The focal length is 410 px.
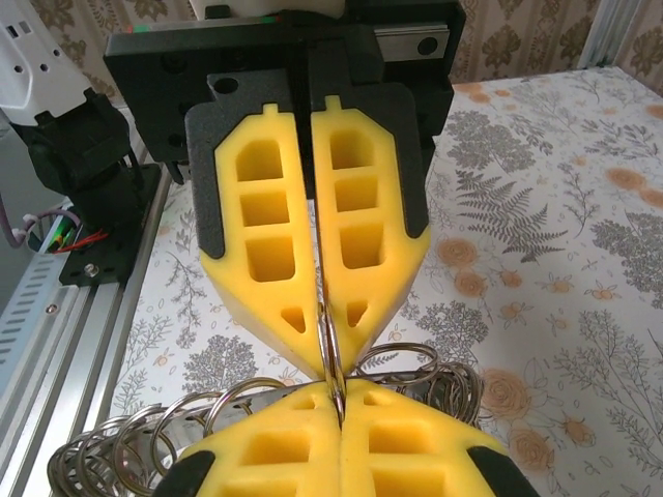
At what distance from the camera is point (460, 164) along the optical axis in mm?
509

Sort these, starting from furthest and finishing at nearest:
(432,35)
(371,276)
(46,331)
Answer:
(46,331) → (432,35) → (371,276)

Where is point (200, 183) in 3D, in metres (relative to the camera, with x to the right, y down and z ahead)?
(-0.032, -0.015, 0.095)

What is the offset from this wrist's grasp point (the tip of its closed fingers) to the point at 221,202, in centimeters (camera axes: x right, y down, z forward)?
(-2.8, -4.6, 0.1)

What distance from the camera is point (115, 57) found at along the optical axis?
0.10 metres

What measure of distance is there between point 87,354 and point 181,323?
85mm

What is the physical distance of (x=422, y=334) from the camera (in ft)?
1.14

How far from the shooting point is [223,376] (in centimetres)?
33.5

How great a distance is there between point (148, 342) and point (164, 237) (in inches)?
5.36

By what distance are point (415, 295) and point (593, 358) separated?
0.492ft

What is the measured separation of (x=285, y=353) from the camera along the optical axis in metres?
0.10

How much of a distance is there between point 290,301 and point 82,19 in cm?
72.3

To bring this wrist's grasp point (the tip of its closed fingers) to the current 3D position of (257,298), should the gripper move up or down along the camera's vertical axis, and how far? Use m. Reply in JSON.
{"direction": "up", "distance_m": 0.024}

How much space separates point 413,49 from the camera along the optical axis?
128 millimetres

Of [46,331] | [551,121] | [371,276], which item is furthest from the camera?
[551,121]

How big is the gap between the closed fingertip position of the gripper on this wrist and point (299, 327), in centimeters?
2.0

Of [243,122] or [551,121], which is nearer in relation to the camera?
[243,122]

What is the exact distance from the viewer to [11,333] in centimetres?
38.0

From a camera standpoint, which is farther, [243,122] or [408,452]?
[243,122]

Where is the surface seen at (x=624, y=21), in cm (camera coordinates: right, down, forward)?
(48.1, -37.7, 66.6)

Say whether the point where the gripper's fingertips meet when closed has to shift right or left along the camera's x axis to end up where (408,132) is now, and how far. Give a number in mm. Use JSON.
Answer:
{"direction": "right", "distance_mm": 17}

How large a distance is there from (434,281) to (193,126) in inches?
12.66

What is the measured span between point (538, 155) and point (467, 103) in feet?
0.51

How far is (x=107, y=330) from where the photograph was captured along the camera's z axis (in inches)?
14.86

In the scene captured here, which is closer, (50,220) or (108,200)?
(108,200)

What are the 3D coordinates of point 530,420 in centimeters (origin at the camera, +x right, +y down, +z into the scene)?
(14.4, 12.6, 29.3)

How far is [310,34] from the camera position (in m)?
0.11
